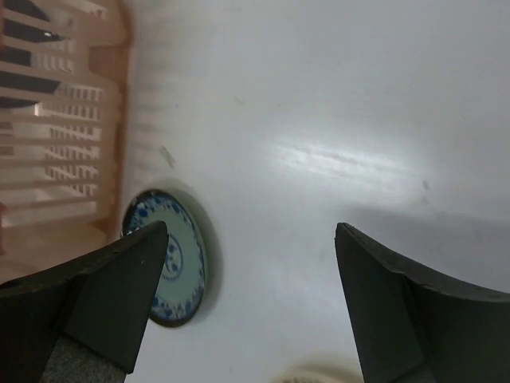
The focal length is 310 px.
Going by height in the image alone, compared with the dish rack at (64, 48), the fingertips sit lower.
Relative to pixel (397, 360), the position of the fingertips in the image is higher.
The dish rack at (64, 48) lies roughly 0.295 metres from the fingertips.
